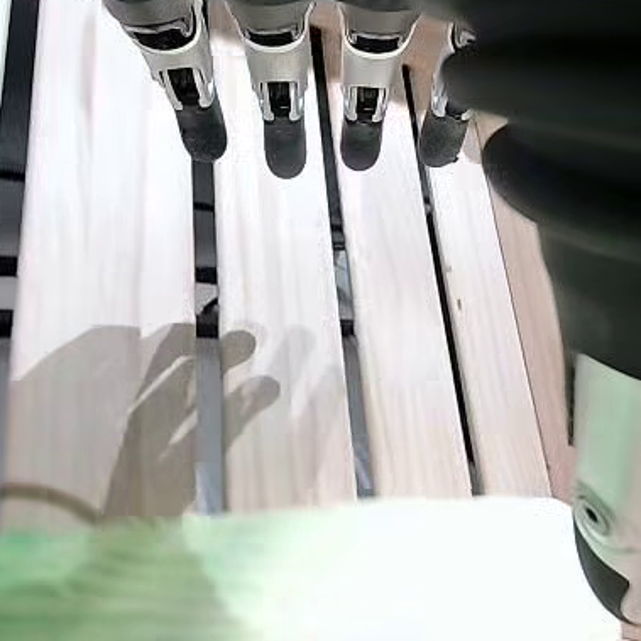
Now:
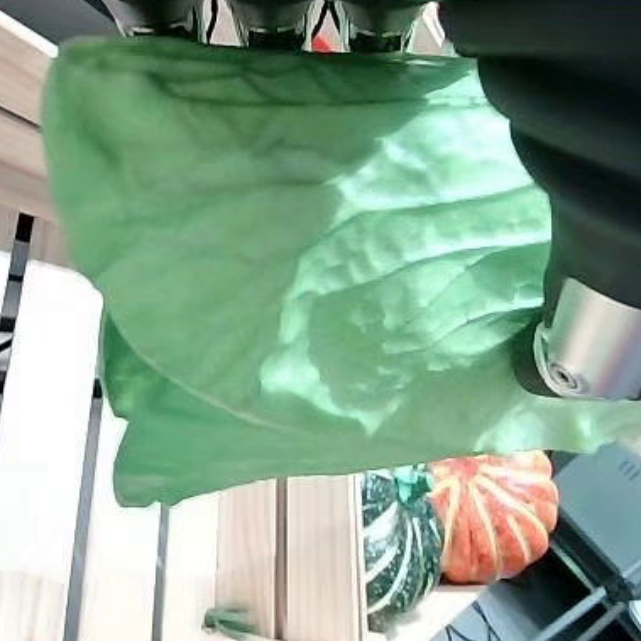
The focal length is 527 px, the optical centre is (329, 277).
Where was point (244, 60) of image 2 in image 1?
moved
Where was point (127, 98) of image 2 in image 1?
out of view
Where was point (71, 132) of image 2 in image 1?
out of view
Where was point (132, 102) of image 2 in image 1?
out of view
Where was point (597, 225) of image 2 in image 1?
on the gripper
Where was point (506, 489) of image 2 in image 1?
out of view
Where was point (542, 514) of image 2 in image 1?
out of view
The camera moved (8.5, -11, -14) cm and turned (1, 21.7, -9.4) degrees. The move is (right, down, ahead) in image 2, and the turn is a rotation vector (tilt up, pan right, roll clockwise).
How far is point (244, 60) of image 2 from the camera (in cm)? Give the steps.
Same point in image 1: it moved, so can't triangulate
Estimated depth ~ 9.5 cm
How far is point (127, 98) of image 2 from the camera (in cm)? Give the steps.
Same point in image 1: out of view, so can't triangulate
Estimated depth ~ 9.2 cm
